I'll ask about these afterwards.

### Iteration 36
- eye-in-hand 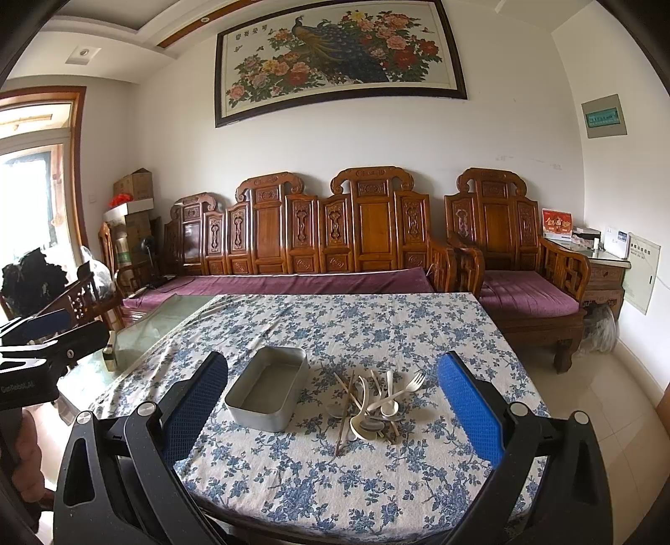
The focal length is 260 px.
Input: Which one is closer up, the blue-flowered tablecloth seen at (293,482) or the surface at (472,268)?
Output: the blue-flowered tablecloth seen at (293,482)
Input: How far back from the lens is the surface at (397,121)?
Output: 54.5 inches
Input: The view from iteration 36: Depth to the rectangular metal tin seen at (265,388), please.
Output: 20.9 inches
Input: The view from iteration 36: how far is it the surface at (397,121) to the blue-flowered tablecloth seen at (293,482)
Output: 70.3 inches

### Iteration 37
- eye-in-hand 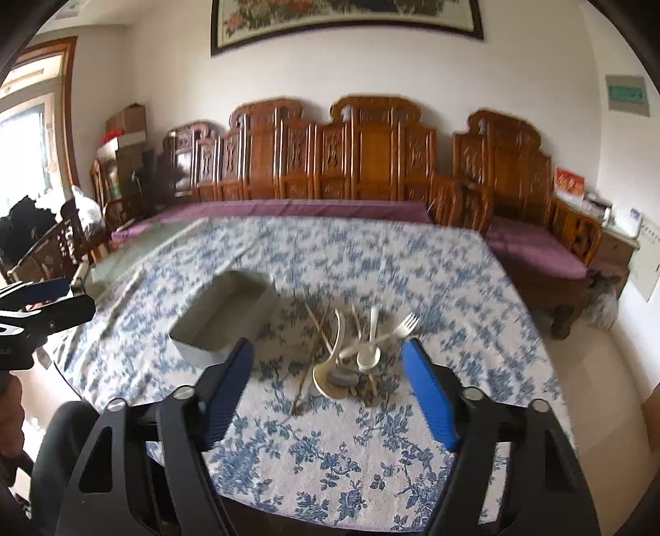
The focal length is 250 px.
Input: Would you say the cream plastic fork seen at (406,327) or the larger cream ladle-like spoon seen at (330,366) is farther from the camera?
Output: the cream plastic fork
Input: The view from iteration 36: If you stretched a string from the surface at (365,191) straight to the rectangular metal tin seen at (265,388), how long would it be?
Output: 52.7 inches
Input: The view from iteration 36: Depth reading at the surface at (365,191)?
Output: 60.5 inches
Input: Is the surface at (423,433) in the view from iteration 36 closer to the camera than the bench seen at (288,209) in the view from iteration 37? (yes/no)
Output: yes
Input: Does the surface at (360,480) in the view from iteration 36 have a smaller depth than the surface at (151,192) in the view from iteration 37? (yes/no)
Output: yes
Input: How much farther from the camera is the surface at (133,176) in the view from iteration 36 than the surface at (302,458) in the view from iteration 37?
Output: 53.3 inches
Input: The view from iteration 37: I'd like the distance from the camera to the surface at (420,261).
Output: 23.7 inches
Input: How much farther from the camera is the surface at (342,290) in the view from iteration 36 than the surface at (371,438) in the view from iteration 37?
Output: 41.7 inches
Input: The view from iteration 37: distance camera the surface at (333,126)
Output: 51.2 inches
